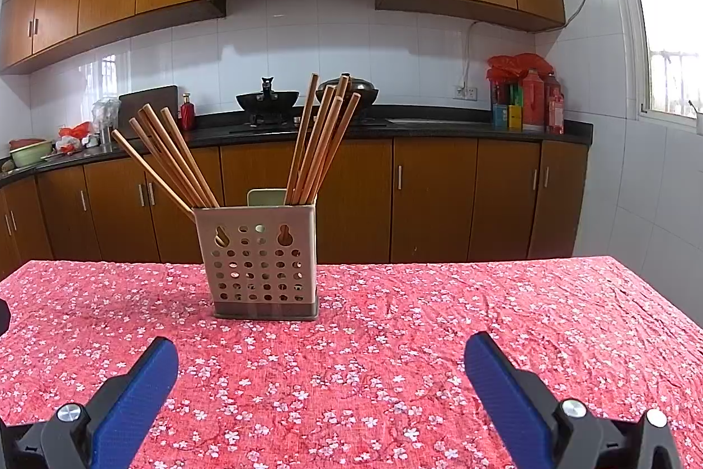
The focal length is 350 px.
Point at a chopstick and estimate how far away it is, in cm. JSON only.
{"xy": [302, 136], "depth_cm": 31.0}
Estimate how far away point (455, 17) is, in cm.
169.2
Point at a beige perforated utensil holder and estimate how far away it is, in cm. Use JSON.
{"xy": [259, 249], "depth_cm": 36.6}
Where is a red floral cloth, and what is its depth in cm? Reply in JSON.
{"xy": [333, 456], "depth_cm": 22.4}
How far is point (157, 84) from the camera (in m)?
1.796
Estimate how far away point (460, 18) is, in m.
1.693
